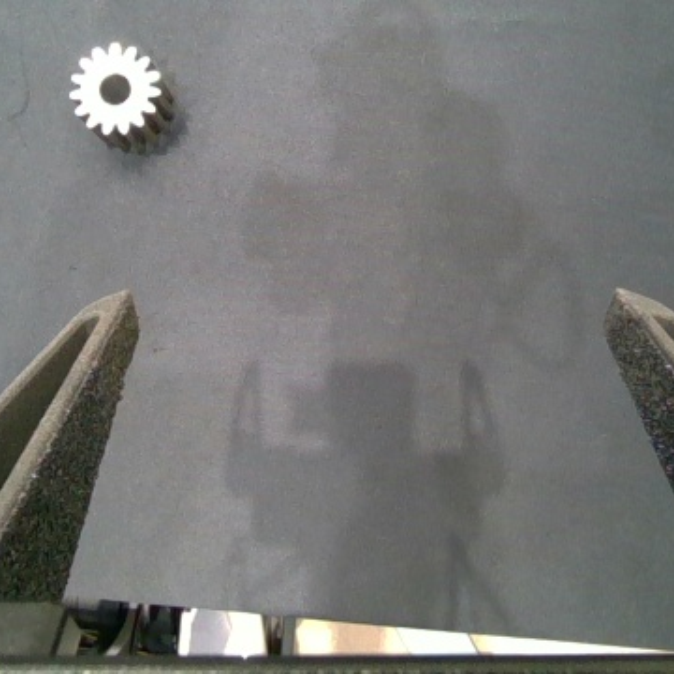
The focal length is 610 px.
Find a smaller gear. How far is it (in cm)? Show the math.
Position in the image: (122, 94)
Edge pixels: (96, 129), (151, 63)
Apparent size = sqrt((151 - 96)^2 + (129 - 63)^2) = 86 px
Physical size: about 4.0 cm
Distance = focal length * physical size / apparent size = 610 * 4.0 / 86 = 28.4 cm
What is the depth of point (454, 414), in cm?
29.3
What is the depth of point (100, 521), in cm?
29.7
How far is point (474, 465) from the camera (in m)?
0.292
